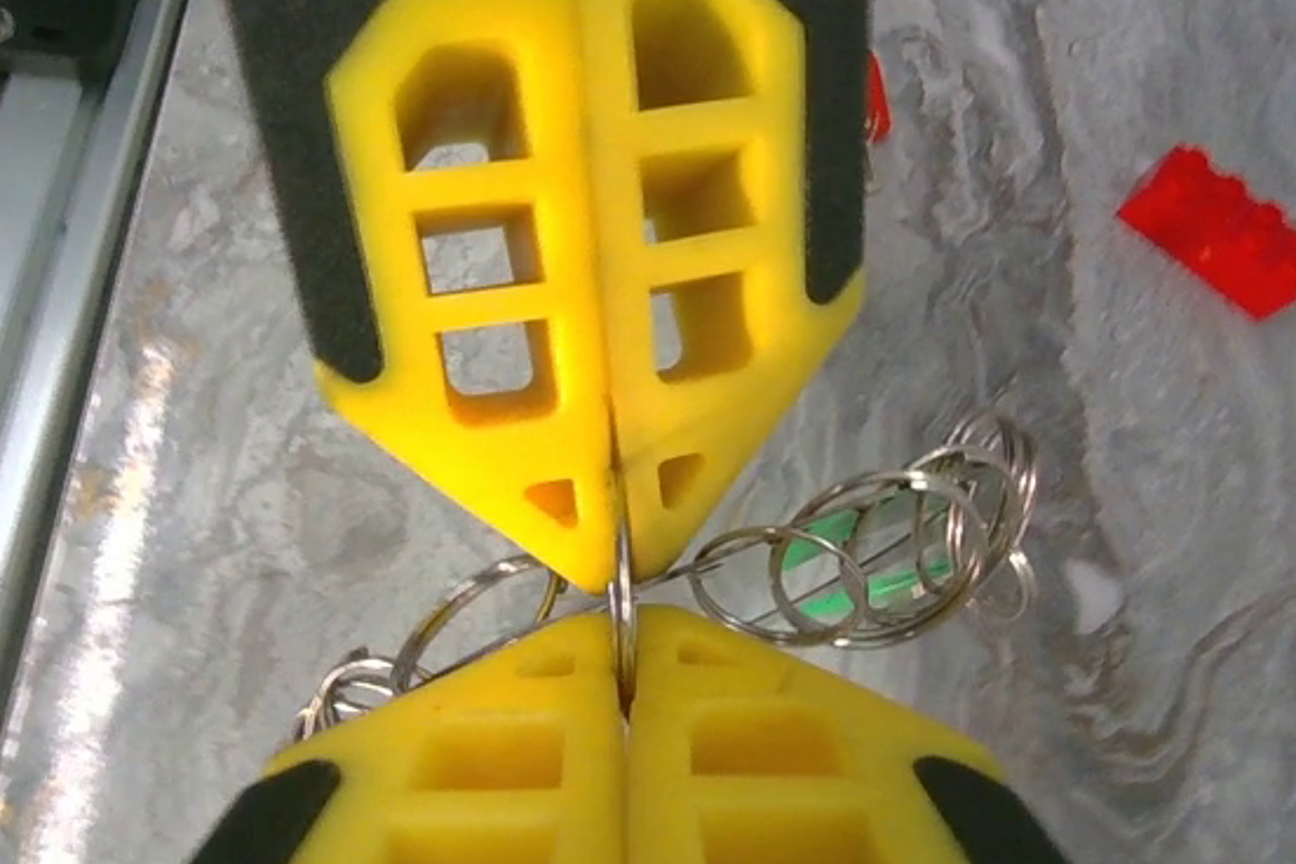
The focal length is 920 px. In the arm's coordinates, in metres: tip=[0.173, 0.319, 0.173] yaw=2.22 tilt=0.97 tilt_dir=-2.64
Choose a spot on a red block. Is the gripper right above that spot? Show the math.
Red block: pixel (1236, 240)
Spot straight below the gripper: (494, 758)
Gap right in the picture ≈ 0.251 m
Gap up in the picture ≈ 0.164 m
Picture right, in the arm's axes = (cos(yaw), sin(yaw)) = (cos(2.22), sin(2.22)) = (-0.605, 0.797)
Picture up, in the arm's axes = (-sin(yaw), cos(yaw)) = (-0.797, -0.605)
Move = gap right · picture right + gap up · picture up = 0.251 · (-0.605, 0.797) + 0.164 · (-0.797, -0.605) = (-0.283, 0.101) m
Goal = tip + move = (0.173, 0.319) + (-0.283, 0.101) = (-0.110, 0.420) m
Distance to move = √((-0.283)² + 0.101²) = 0.300 m
Lined up (within 0.02 m)? 0.300 ≥ 0.02, so no
